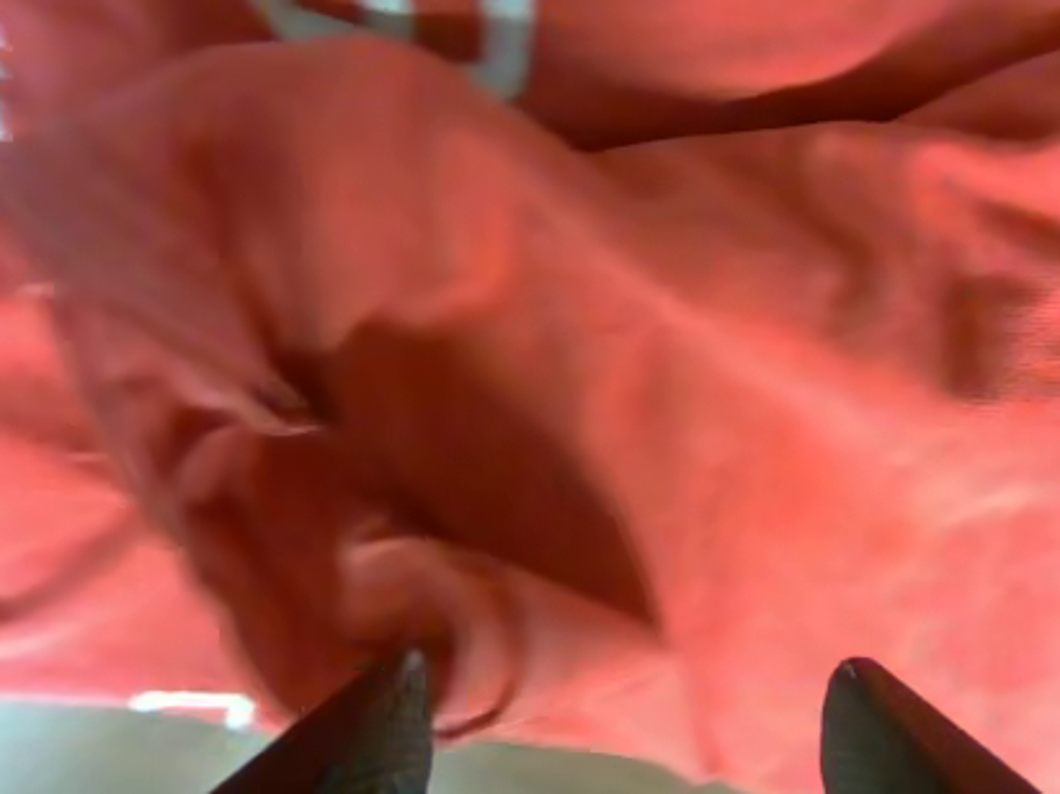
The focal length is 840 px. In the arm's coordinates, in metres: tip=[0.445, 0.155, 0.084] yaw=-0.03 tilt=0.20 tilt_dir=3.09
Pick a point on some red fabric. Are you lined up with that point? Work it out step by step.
Red fabric: at (674, 367)
Going straight down, the gripper lands at: (706, 406)
Error right in the image ≈ -0.006 m
Error up in the image ≈ 0.008 m
Image right, in the arm's axes = (cos(yaw), sin(yaw)) = (cos(-0.03), sin(-0.03)) = (1.000, -0.030)
Image up, in the arm's axes = (-sin(yaw), cos(yaw)) = (0.030, 1.000)
Move = error right * image right + error up * image up = -0.006 * (1.000, -0.030) + 0.008 * (0.030, 1.000) = (-0.006, 0.008) m
New position = tip + move = (0.445, 0.155) + (-0.006, 0.008) = (0.439, 0.163) m
Length of the move = sqrt((-0.006)^2 + 0.008^2) = 0.010 m
Lined up (within 0.02 m)? 0.010 < 0.02, so yes
